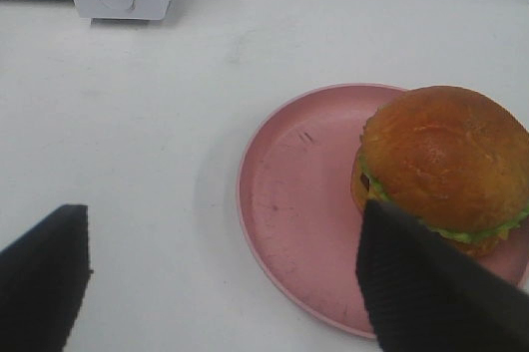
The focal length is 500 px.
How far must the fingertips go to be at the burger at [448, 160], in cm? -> Approximately 22.3 cm
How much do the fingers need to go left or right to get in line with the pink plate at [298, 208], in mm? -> Right by 63 mm
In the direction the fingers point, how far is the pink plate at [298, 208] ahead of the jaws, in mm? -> Approximately 233 mm
